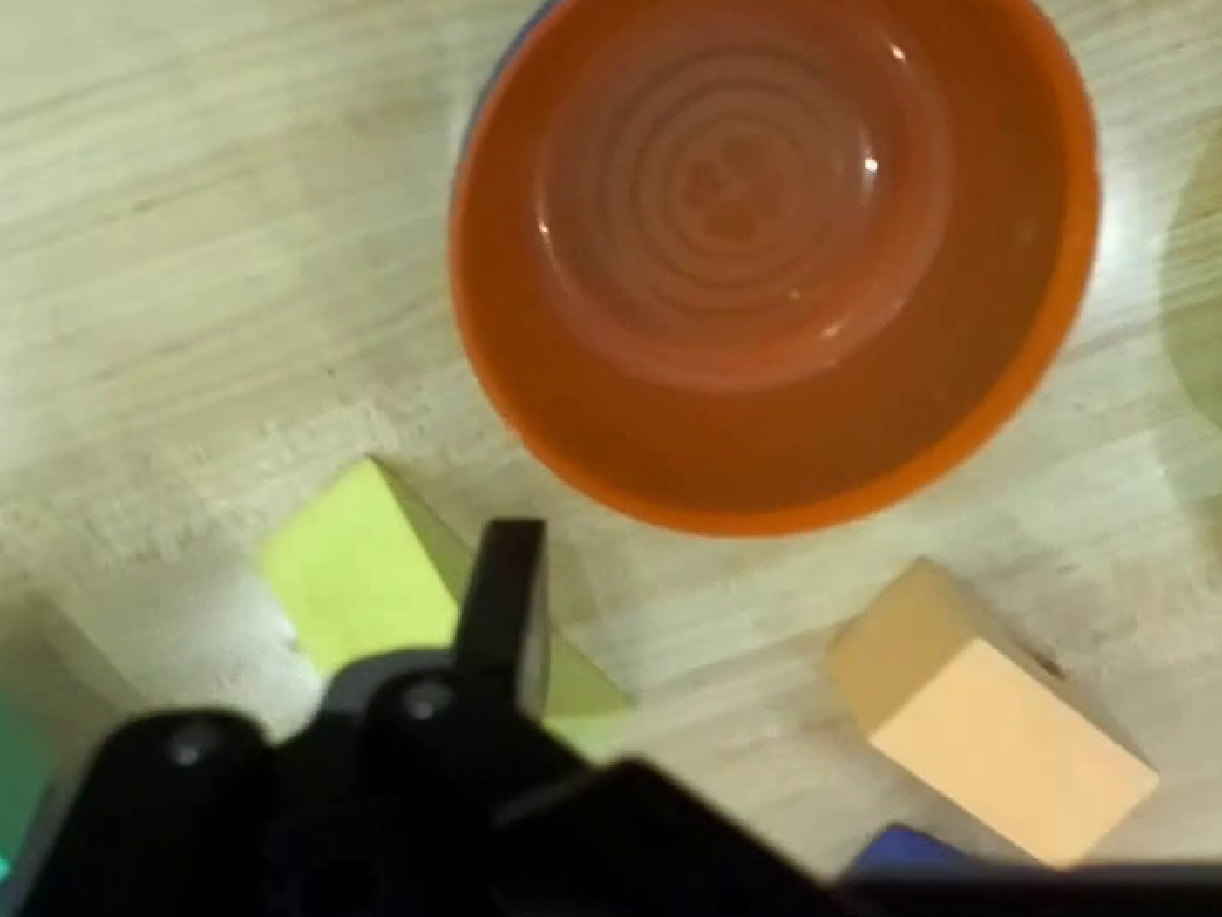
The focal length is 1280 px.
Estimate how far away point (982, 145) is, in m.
0.257
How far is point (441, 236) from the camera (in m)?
0.276
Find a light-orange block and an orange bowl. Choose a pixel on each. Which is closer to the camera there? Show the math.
Light-orange block: at (1018, 752), depth ≈ 31.1 cm
Orange bowl: at (750, 203), depth ≈ 27.7 cm
Comparison: 27.7 < 31.1
Closer: orange bowl
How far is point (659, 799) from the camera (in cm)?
9.2
